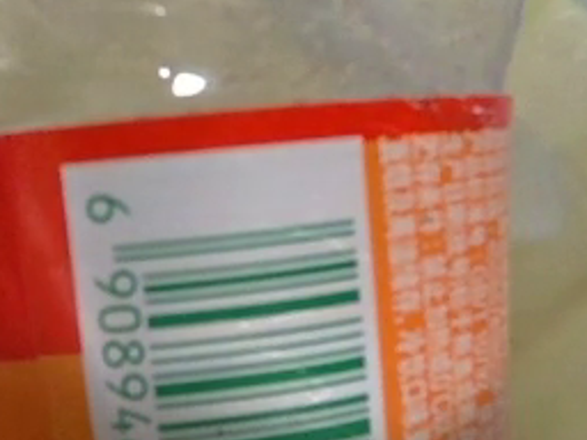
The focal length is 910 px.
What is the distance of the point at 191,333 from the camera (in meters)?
0.048

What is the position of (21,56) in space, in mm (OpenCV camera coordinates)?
(-20, -12, 65)

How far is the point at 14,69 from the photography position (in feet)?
0.214

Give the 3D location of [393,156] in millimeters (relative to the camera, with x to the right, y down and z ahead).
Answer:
(5, -4, 52)

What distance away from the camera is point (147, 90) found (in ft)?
0.212

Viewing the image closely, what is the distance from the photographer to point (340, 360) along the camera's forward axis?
51mm

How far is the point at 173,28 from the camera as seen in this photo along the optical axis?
66 millimetres

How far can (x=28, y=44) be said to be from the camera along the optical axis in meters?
0.065

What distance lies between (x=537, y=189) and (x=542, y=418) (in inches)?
2.03

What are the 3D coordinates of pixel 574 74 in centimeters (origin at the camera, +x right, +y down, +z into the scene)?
(5.2, -2.7, 17.7)

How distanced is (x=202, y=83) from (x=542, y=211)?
0.467ft

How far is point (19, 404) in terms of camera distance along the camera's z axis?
0.158 feet

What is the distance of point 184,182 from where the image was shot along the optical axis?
0.155 feet

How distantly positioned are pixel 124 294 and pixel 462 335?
2.2cm

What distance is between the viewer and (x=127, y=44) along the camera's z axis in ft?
0.213
